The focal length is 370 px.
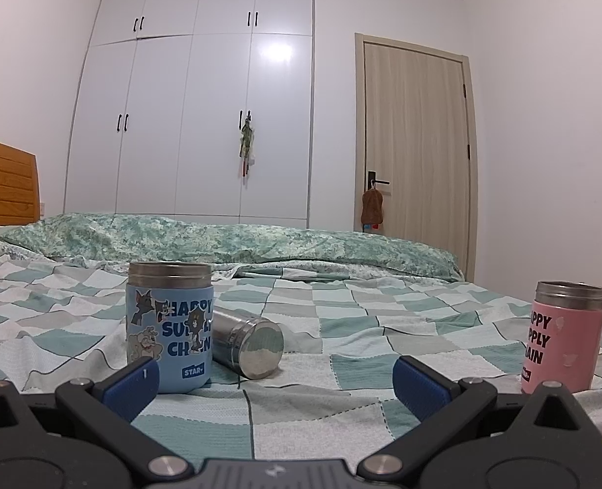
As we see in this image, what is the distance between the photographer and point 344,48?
236.5 centimetres

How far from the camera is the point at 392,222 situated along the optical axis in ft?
7.855

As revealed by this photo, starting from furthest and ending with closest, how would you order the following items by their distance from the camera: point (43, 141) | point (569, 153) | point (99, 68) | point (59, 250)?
point (99, 68) → point (43, 141) → point (569, 153) → point (59, 250)

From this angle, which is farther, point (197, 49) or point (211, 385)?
point (197, 49)

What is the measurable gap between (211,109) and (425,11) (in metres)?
1.900

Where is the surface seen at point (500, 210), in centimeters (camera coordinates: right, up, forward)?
(133.5, 24.6, 219.1)

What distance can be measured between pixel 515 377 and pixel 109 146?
8.485 ft

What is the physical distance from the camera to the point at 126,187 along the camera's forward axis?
7.369ft

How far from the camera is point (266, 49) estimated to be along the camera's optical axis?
231.5 cm

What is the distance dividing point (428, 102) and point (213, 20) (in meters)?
1.662

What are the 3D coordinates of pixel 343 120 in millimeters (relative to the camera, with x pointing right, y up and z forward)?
(291, 836, 2365)

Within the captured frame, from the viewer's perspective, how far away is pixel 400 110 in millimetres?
2401

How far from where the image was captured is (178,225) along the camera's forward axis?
1.306 m

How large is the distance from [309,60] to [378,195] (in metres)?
1.055

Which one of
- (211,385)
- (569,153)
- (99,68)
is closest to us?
(211,385)

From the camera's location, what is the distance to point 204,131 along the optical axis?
2.283 meters

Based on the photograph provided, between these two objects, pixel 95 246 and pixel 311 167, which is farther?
pixel 311 167

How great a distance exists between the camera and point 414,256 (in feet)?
4.019

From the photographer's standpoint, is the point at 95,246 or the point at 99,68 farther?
the point at 99,68

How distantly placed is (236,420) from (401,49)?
2799 millimetres

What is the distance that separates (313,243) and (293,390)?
0.895m

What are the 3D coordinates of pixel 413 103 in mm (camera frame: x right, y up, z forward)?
(812, 1013, 2411)

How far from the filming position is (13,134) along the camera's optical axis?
5.072 feet
